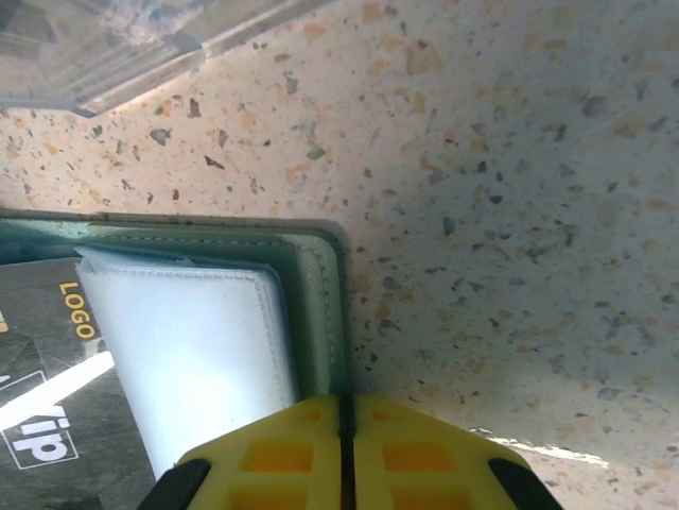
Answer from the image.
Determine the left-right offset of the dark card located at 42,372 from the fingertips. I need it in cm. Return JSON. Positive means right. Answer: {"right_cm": -8.2}
